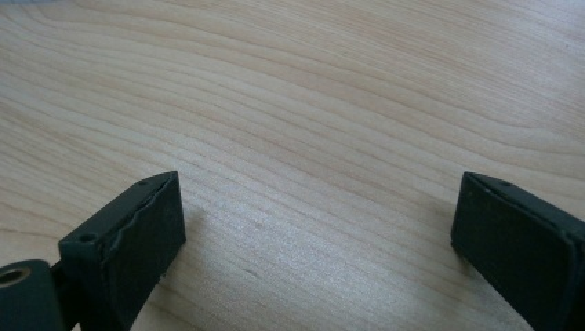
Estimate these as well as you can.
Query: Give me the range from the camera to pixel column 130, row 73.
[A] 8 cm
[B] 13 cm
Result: [B]
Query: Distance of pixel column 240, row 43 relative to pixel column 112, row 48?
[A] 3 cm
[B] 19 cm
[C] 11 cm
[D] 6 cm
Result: [D]
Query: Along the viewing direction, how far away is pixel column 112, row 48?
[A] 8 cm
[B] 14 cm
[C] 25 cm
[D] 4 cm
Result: [B]
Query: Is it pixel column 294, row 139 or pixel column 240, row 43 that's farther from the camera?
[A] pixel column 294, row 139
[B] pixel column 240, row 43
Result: [B]
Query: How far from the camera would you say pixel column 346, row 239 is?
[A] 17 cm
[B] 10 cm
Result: [B]
